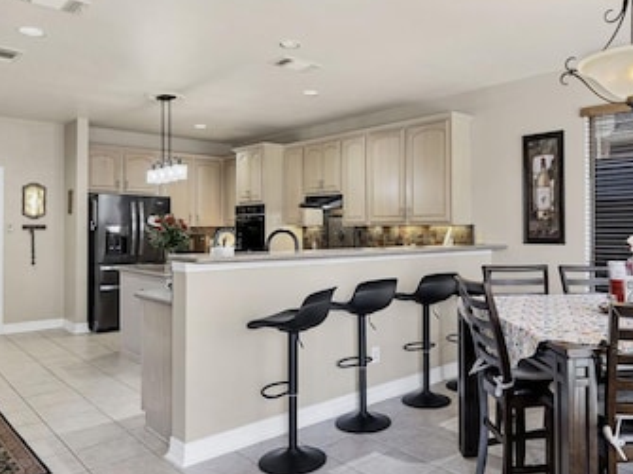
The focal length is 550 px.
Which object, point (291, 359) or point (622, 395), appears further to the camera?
point (291, 359)

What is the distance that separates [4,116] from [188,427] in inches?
204

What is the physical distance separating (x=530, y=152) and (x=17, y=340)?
5.79 metres

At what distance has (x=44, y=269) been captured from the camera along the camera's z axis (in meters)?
7.23

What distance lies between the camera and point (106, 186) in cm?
733

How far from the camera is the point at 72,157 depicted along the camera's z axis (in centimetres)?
696

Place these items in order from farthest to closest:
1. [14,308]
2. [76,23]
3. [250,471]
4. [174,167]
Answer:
[14,308], [174,167], [76,23], [250,471]

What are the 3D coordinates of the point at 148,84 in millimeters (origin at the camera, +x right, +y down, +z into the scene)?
(-1475, -1381, 5145)

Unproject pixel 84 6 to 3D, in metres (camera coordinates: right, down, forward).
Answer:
(-1.32, -1.34, 3.36)

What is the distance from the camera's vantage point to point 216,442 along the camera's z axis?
3222mm

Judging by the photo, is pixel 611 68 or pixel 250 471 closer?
pixel 611 68

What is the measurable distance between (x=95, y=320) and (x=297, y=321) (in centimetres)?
464

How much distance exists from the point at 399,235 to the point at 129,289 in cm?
289

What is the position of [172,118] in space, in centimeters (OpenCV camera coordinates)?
(-166, -142, 676)

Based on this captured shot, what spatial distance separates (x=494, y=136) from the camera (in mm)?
4905

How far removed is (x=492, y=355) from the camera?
236 cm

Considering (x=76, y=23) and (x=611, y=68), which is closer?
(x=611, y=68)

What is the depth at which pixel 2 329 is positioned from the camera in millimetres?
6926

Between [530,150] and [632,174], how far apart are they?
0.89 meters

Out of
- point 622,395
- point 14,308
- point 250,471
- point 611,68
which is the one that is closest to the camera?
point 622,395

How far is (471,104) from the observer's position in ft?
16.8

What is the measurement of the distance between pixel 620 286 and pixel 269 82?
3558 mm

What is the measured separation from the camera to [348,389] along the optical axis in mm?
3850
